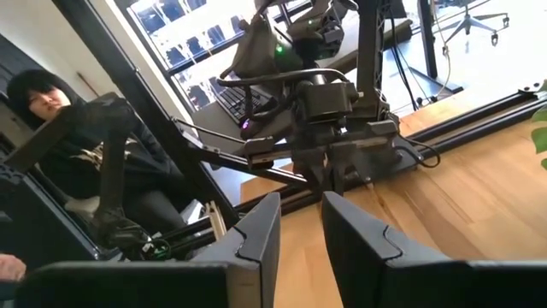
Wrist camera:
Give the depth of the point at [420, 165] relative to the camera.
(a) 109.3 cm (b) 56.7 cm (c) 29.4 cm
b
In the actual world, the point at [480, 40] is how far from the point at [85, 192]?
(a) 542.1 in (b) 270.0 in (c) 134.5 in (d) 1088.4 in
c
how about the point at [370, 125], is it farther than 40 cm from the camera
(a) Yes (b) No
b
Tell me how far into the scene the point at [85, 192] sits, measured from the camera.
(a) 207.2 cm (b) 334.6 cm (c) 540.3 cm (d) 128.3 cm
d
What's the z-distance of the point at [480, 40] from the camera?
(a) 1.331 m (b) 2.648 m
b
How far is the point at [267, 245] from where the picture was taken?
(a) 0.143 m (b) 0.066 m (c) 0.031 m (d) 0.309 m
b
